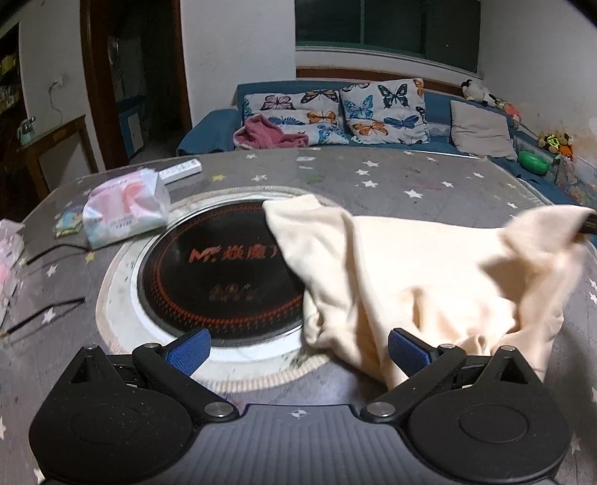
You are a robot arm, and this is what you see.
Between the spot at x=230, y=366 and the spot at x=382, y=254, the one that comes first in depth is the spot at x=230, y=366.
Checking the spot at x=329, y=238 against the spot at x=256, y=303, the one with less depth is the spot at x=256, y=303.
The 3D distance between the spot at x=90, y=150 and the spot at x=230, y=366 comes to 2472 mm.
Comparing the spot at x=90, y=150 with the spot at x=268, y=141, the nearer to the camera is the spot at x=268, y=141.
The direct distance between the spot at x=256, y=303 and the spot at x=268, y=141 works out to 1247 mm.
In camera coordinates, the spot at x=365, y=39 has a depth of 1937 mm.
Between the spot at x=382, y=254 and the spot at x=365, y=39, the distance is 2722 mm.
